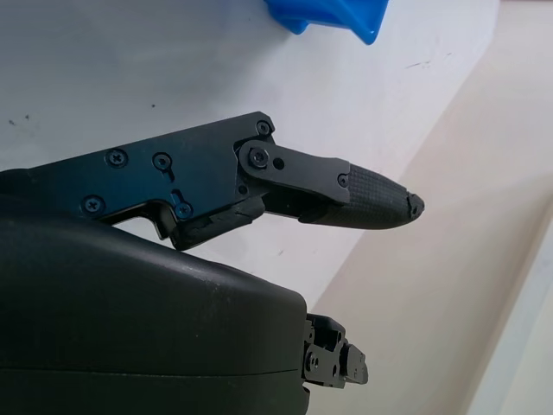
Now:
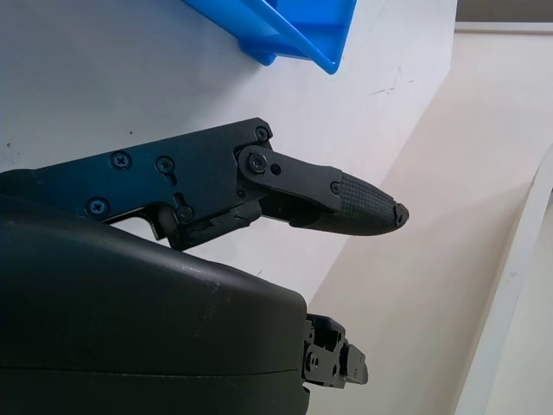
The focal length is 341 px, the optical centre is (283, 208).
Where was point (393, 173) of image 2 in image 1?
[423, 152]
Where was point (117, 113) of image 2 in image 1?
[138, 85]
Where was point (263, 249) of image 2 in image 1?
[284, 228]
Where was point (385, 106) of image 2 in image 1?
[420, 81]
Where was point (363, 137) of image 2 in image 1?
[394, 113]
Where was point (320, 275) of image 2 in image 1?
[340, 255]
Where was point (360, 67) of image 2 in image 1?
[397, 37]
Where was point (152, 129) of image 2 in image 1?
[175, 102]
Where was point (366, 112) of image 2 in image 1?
[400, 87]
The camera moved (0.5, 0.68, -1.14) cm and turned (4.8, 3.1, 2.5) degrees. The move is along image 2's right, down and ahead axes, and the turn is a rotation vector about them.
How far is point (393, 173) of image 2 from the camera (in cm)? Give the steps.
Match in image 1: (423, 152)
Lens distortion: small
Corrected for the turn = (423, 152) rotated by (-4.8, -3.1, -2.5) degrees = (399, 176)
Shift in x = 399 − 393 = 6 px, too small to triangulate
Depth ≈ 59.0 cm
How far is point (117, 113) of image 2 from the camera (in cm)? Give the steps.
Match in image 1: (138, 85)
Lens distortion: small
Corrected for the turn = (138, 85) rotated by (-4.8, -3.1, -2.5) degrees = (115, 121)
Shift in y = 121 − 113 = 8 px, too small to triangulate
Depth ≈ 19.5 cm
